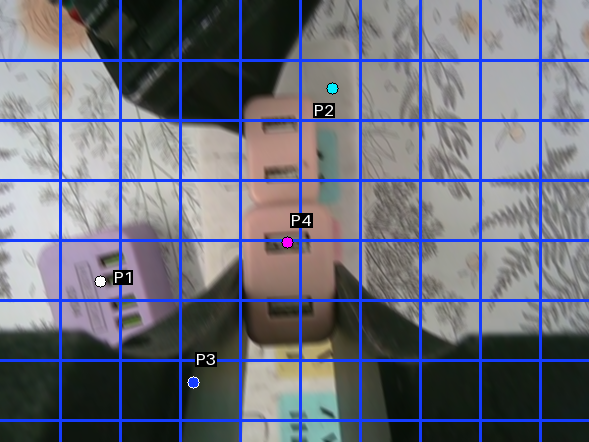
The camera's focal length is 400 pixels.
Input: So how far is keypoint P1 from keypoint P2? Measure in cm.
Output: Roughly 14cm.
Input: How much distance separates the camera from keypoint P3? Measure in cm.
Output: Roughly 7cm.
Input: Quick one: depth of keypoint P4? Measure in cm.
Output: Roughly 11cm.
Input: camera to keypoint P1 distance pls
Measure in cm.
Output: Roughly 19cm.
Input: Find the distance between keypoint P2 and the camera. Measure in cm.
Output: Roughly 19cm.
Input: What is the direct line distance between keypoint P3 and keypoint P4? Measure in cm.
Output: Roughly 5cm.
